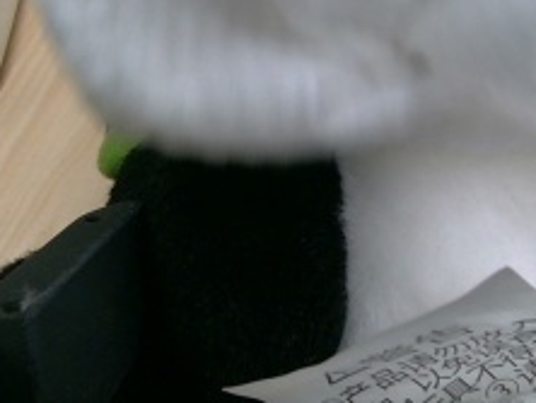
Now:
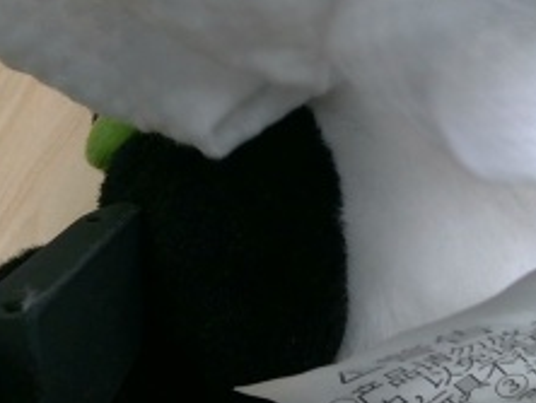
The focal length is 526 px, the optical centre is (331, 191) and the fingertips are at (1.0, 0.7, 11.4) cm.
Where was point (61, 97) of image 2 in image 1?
[79, 109]
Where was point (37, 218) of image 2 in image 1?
[51, 229]
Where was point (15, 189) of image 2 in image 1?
[30, 200]
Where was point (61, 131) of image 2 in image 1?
[76, 143]
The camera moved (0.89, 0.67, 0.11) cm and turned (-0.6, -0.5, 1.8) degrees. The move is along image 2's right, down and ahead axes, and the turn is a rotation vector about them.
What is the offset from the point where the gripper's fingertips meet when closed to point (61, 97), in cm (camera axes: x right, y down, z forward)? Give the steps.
Same point in image 1: (79, 109)
Lens distortion: small
Corrected for the turn = (79, 109) rotated by (0.6, 0.5, -1.8) degrees = (82, 112)
Parallax in x = 82 - 61 = 21 px
Pixels from centre = 82 - 331 = -249 px
Depth = (focal length × move right - pixels from centre × move ahead) / parallax = (526 × 0.89 - (-249) × 0.11) / 21 = (468.14 - (-27.39)) / 21 = 495.53 / 21 = 23.6 cm
Right of the camera = (x - centre x) × depth / focal length = (61 - 331) × 23.6 / 526 = -12.1 cm
Down from the camera = (y - centre y) × depth / focal length = (97 - 191) × 23.6 / 526 = -4.2 cm
From the fingertips = (right, down, depth) - fingertips = (-12.1, -4.2, 23.6) - (1.0, 0.7, 11.4) = (-13.1, -4.9, 12.2) cm
Would the fingertips close on that exact spot? no
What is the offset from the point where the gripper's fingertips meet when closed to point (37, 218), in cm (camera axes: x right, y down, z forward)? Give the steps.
Same point in image 1: (51, 229)
Lens distortion: small, but the parallax is too slight for a reliable depth
Depth ≈ 21.9 cm
Right of the camera = (x - centre x) × depth / focal length = (37 - 331) × 21.9 / 526 = -12.2 cm
Down from the camera = (y - centre y) × depth / focal length = (218 - 191) × 21.9 / 526 = 1.1 cm
From the fingertips = (right, down, depth) - fingertips = (-12.2, 1.1, 21.9) - (1.0, 0.7, 11.4) = (-13.2, 0.4, 10.5) cm
Would the fingertips close on that exact spot? no
